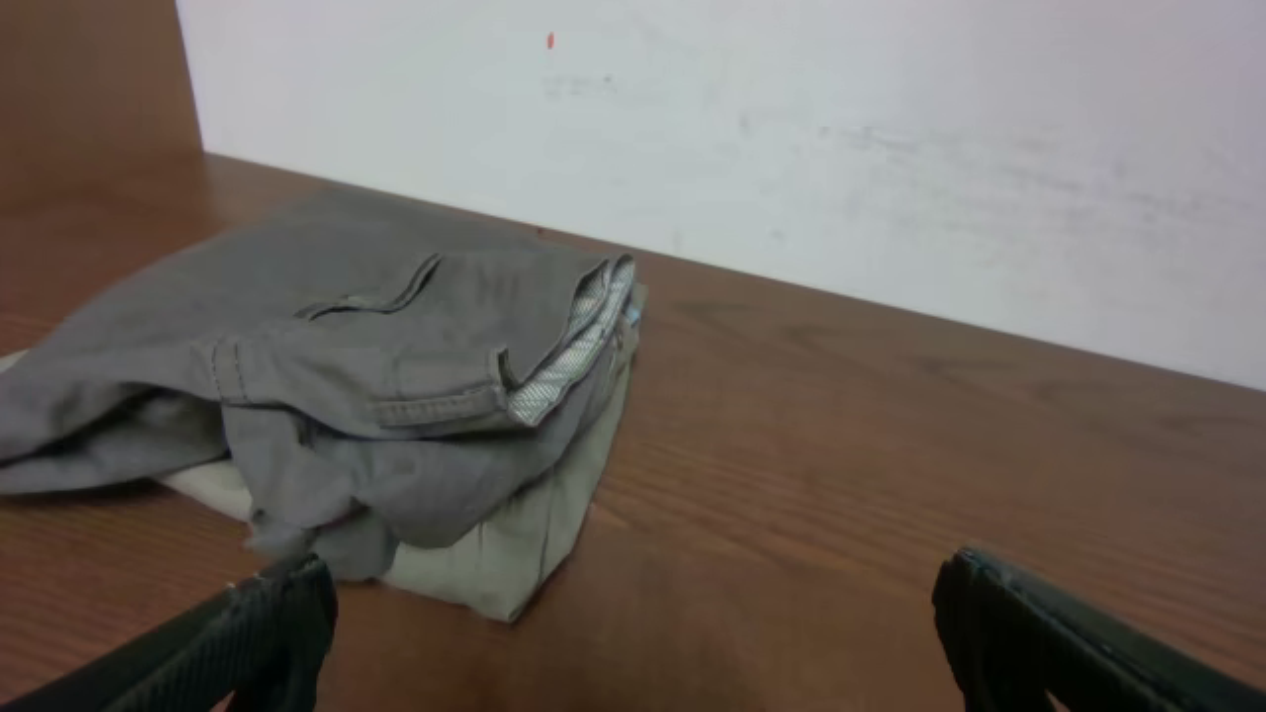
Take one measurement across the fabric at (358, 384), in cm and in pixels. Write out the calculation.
Actual size ≈ 23.2 cm
Edges: (76, 314), (573, 438)
Size in pixels = √((573 − 76)² + (438 − 314)²) = 512 px
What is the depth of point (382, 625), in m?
0.257
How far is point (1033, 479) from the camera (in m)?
0.413
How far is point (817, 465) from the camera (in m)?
0.390
